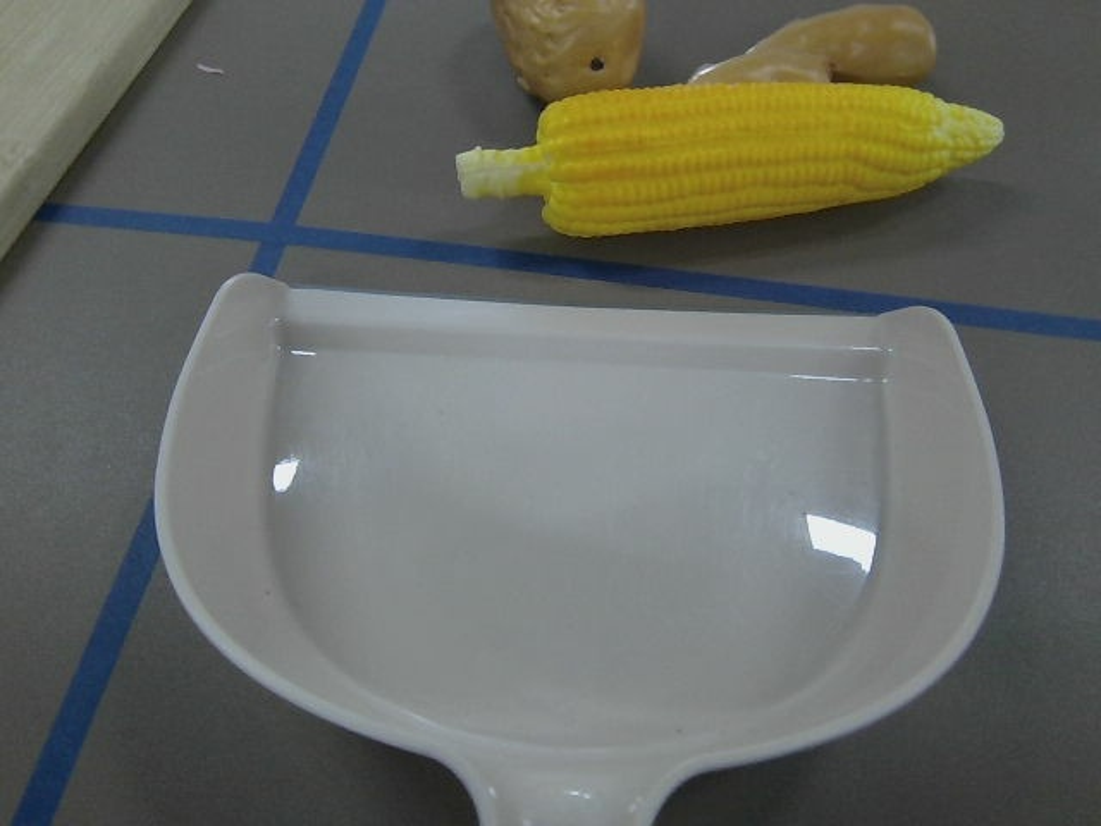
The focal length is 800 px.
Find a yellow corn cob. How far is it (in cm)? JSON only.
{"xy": [682, 155], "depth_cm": 27.7}
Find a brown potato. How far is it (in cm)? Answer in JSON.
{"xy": [568, 47], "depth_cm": 31.1}
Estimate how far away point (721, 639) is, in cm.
22.8
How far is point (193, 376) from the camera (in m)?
0.228
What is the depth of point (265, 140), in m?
0.338
